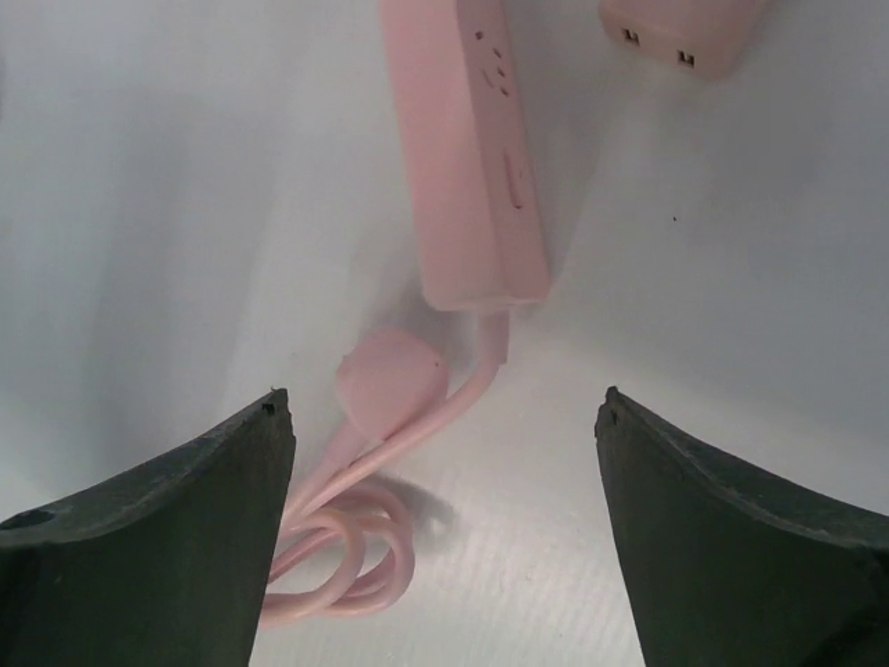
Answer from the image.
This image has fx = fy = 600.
Q1. The plug at 691,34 — left of the gripper or not?
A1. no

Q2. How far forward, along the gripper's axis, is the plug at 691,34 from the tips of the jaws?
A2. 8.8 centimeters

